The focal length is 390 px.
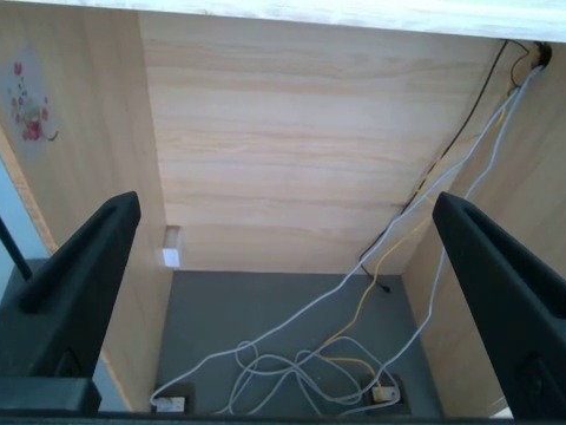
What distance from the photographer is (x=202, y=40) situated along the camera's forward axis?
70.8 centimetres

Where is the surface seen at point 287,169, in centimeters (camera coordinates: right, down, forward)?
(0.5, -9.4, 93.0)

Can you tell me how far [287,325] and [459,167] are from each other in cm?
59.5

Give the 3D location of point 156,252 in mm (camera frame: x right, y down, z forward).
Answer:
(-294, 95, 892)

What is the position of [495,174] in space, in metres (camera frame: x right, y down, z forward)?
(0.439, -0.077, 0.860)

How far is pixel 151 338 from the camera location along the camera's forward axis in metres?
0.872

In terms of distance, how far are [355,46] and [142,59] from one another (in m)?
0.386

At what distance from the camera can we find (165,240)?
98.1 centimetres

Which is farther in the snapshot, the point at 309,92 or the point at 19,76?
the point at 309,92

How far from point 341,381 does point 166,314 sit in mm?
493

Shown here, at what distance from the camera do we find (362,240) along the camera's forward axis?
1.133 metres

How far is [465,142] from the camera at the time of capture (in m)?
0.913

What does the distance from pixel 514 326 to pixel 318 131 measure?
31.22 inches

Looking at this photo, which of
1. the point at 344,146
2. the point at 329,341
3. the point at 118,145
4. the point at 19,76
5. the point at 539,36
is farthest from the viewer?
the point at 329,341

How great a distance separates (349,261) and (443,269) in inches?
10.41

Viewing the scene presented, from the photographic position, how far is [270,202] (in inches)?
39.25

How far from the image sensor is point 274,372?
1.000 meters

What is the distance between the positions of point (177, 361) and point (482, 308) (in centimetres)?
99.7

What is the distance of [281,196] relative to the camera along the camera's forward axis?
98.7 cm

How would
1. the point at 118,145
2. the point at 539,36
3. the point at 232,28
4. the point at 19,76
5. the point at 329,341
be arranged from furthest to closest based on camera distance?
the point at 329,341 > the point at 232,28 > the point at 118,145 > the point at 19,76 > the point at 539,36

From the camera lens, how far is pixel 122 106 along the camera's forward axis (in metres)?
0.595

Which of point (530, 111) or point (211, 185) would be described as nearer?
point (530, 111)

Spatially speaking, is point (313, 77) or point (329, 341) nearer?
point (313, 77)
